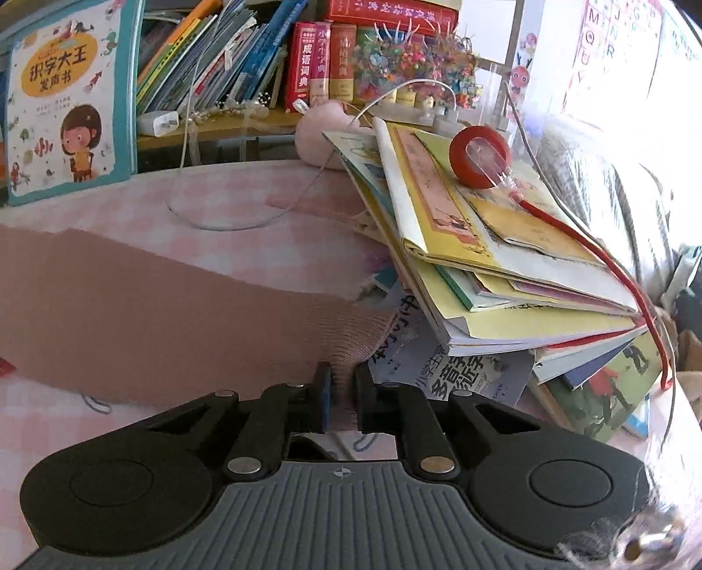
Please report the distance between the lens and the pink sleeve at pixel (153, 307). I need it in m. 0.191 metres
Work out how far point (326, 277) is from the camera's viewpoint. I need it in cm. 23.7 centimetres
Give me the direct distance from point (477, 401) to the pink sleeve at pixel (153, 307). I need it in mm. 195 millimetres
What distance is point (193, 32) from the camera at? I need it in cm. 30.5 centimetres
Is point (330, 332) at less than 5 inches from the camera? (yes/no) No
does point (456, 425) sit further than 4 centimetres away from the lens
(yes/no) Yes
